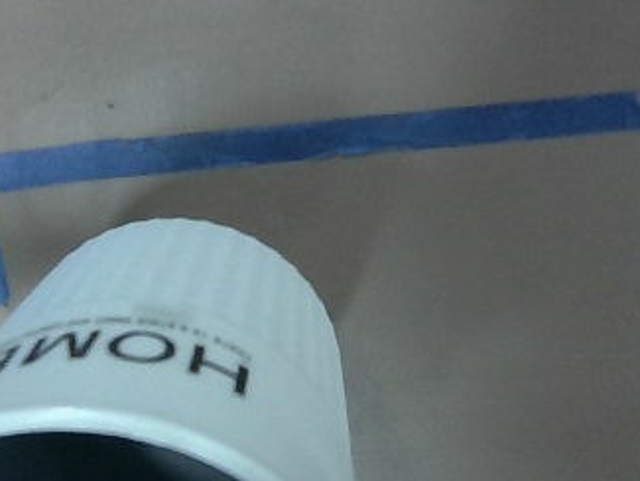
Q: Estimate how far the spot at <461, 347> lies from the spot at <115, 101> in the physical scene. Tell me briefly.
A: The distance is about 0.120 metres.
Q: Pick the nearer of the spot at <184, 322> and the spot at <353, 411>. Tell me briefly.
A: The spot at <184, 322> is closest.
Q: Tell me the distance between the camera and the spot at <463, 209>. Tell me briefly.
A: Roughly 0.254 metres.
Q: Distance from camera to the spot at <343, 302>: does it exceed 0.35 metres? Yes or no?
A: No.
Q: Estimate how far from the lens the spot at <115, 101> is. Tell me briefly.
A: 0.250 metres from the camera.
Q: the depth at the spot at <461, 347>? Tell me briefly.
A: Somewhere near 0.264 metres.
